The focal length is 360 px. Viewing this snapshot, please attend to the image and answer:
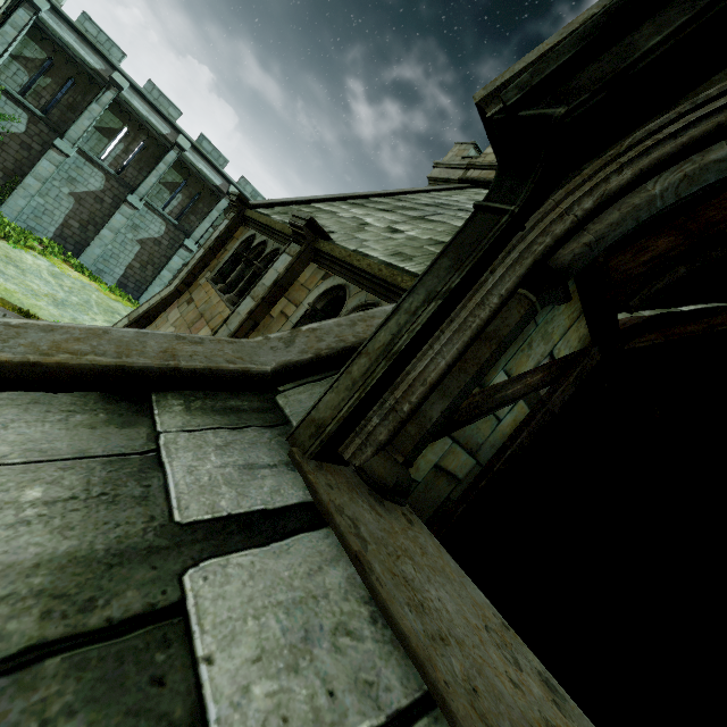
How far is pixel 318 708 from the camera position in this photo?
41.7 inches

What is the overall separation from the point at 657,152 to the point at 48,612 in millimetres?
3236

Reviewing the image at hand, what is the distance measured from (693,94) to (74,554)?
3509 mm

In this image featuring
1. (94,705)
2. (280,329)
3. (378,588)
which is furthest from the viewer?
(280,329)

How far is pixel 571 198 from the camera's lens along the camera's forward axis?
210 centimetres

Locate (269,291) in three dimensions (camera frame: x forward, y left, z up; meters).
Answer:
(6.89, 1.78, 1.37)

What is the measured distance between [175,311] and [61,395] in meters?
9.02

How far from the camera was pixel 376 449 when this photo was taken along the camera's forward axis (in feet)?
6.84

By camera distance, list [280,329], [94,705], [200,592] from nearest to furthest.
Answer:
1. [94,705]
2. [200,592]
3. [280,329]

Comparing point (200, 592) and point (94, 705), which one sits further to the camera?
point (200, 592)

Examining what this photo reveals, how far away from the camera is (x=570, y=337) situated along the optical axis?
3.14m

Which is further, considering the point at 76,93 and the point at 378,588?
the point at 76,93

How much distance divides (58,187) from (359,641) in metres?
27.0

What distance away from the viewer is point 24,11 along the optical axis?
1658 cm

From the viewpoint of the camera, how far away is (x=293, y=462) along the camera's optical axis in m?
2.04

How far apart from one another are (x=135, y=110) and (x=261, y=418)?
25.6 metres

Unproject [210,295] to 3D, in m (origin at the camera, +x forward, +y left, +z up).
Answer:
(9.52, 4.00, 1.77)

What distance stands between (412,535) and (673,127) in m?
2.58

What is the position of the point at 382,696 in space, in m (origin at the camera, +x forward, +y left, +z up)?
(1.14, -0.06, -1.04)

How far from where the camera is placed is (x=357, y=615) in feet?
4.43

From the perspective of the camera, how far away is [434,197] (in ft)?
40.8

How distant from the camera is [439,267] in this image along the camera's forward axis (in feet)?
7.20
